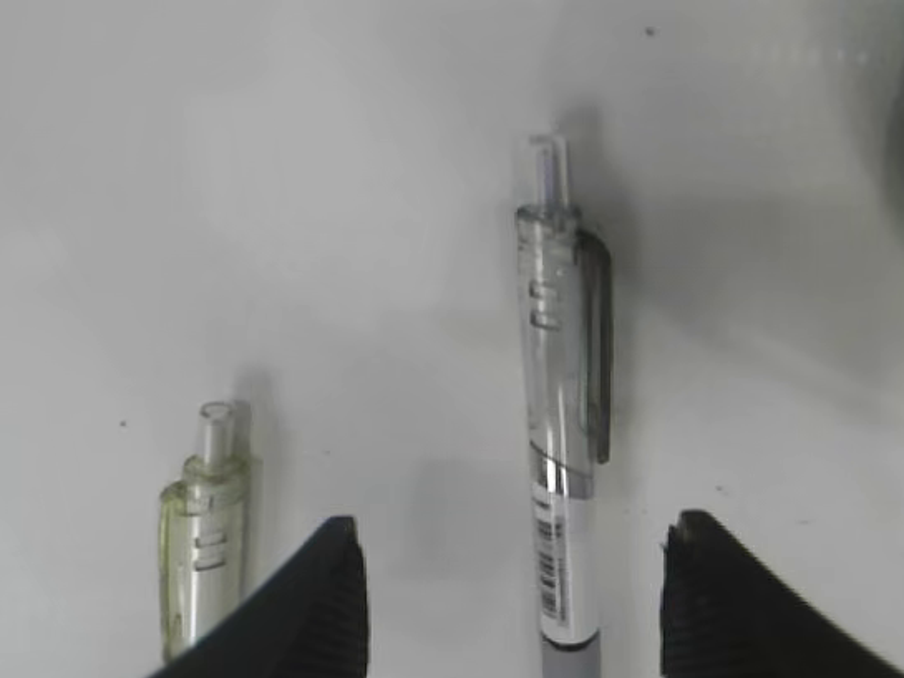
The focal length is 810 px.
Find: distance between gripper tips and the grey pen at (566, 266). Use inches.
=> 1.7 in
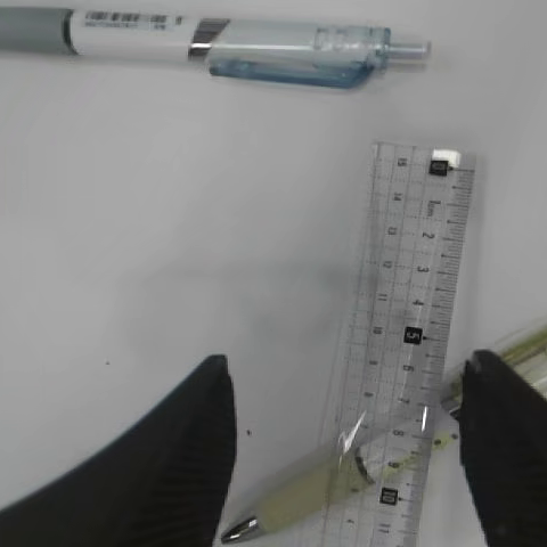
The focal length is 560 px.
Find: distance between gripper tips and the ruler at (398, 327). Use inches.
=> 2.1 in
